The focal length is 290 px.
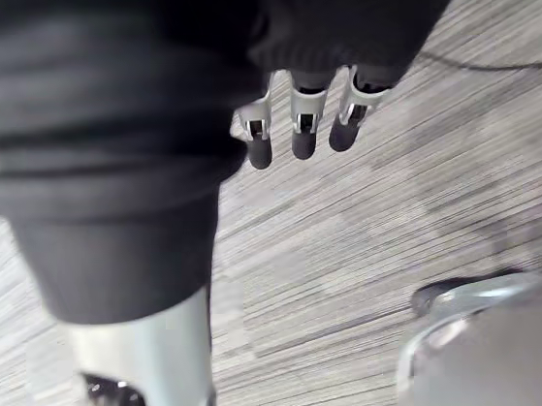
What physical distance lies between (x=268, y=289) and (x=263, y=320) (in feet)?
0.25

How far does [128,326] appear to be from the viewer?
0.07 m

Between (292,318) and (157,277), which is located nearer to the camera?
(157,277)

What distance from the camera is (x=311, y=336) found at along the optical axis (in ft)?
2.10

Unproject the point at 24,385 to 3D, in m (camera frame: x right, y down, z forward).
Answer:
(-0.897, 0.664, 1.007)

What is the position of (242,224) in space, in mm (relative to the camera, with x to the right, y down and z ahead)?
(-70, 53, 719)

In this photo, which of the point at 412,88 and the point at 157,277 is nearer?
the point at 157,277

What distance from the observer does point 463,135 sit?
561mm

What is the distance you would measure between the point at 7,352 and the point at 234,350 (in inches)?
38.93

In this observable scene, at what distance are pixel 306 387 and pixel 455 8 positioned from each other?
0.84 metres

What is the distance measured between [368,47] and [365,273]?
1.929 feet

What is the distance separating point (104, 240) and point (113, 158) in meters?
0.02

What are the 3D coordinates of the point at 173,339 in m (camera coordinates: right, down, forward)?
(-0.025, 0.035, 0.073)

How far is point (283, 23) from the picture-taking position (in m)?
0.06

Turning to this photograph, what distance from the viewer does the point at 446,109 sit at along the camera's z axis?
1.899 ft

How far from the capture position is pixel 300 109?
0.15 metres

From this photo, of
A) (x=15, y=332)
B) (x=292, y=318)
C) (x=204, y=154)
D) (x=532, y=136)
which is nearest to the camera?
(x=204, y=154)

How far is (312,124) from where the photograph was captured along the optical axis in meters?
0.16

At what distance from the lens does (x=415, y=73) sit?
1.979ft

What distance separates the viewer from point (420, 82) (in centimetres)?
60.0

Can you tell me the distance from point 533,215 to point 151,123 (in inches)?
25.80

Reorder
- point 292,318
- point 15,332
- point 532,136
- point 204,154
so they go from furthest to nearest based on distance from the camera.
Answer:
point 15,332, point 292,318, point 532,136, point 204,154

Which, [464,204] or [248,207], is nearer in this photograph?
[464,204]
